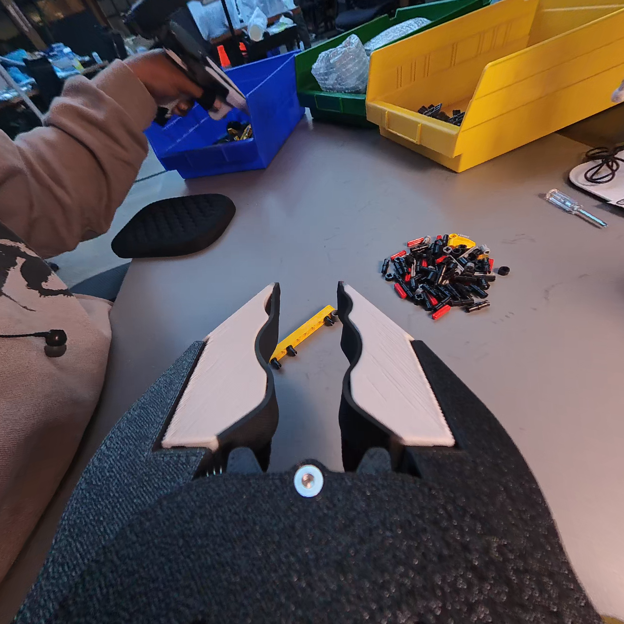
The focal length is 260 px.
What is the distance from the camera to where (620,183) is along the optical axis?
9.51 inches

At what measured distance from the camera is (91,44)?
353.5cm

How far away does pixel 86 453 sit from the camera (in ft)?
0.663

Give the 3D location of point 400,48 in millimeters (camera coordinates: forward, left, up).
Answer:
(370, -125, 372)

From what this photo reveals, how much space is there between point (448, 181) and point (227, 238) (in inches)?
11.17

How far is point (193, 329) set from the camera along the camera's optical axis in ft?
0.850

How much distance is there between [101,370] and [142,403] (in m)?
0.226

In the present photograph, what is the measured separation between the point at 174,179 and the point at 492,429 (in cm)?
63.9

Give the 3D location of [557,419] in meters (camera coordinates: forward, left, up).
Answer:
(0.149, -0.140, -0.061)

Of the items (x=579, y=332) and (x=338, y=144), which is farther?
(x=338, y=144)

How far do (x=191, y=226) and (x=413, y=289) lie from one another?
0.966 ft

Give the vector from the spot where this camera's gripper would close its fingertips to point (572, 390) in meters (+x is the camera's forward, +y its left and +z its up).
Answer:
(0.003, -0.155, -0.061)

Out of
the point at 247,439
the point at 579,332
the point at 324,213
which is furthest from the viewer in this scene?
the point at 324,213

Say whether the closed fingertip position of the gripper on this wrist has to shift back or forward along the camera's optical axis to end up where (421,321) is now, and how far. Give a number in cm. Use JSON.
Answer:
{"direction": "forward", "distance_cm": 5.5}

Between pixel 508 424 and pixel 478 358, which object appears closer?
pixel 508 424

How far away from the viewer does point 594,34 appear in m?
0.246

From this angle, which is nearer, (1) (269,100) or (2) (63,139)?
(2) (63,139)

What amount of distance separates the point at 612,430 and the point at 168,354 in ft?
1.033

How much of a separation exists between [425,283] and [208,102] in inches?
18.28

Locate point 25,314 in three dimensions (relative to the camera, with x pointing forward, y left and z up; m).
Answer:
(0.201, 0.221, -0.002)

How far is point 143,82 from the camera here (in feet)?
1.254

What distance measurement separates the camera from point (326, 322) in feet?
0.729

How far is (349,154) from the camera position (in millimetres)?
420

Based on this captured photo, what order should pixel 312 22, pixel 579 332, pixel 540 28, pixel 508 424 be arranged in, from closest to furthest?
pixel 508 424 → pixel 579 332 → pixel 540 28 → pixel 312 22

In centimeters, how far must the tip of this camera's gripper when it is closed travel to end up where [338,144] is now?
41.1

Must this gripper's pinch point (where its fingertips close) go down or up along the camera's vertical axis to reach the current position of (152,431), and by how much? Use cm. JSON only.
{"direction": "down", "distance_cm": 4.4}

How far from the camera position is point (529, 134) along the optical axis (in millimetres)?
309
